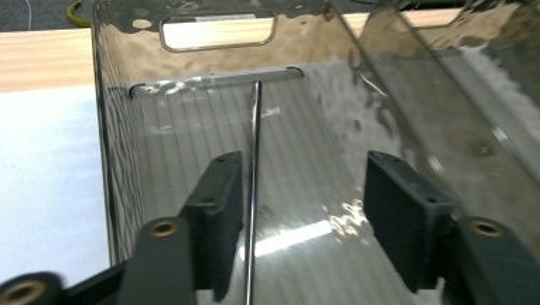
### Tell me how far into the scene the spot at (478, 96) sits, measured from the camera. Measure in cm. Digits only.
31

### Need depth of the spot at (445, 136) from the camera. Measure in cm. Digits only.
21

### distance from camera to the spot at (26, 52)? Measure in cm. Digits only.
28

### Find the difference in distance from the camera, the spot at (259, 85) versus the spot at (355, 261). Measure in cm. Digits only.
7

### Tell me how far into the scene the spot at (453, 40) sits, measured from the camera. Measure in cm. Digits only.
33

